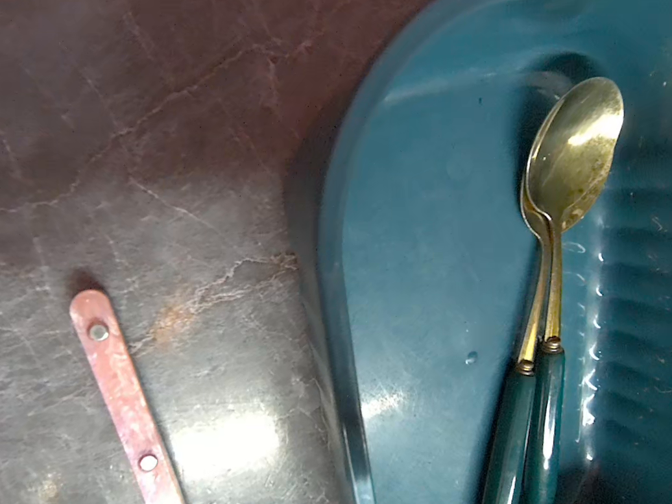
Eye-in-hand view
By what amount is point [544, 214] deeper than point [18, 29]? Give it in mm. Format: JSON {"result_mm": 73}
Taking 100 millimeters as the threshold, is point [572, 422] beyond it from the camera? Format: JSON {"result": true}
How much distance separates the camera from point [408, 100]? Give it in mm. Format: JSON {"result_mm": 162}
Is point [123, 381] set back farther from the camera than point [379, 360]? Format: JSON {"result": false}
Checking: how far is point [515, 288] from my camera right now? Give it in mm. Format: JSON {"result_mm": 197}
